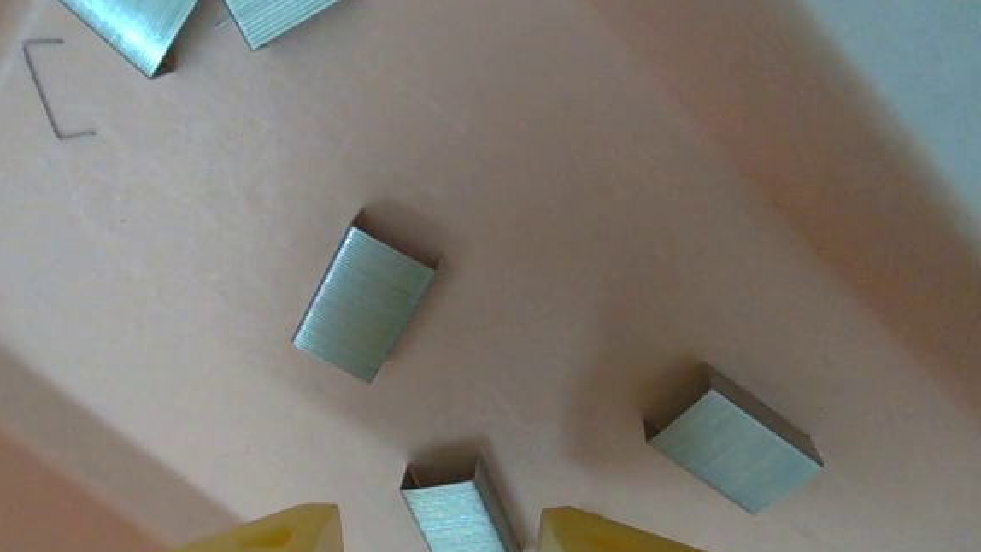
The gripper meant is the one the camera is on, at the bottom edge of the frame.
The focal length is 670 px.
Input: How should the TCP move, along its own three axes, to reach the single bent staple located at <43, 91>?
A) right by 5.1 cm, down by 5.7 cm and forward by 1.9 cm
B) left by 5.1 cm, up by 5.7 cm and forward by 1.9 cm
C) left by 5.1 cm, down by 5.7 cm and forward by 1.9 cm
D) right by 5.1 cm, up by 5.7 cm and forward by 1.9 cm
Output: B
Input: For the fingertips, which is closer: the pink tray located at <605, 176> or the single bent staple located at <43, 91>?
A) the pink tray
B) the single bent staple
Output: A
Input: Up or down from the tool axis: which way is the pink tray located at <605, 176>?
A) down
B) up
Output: B
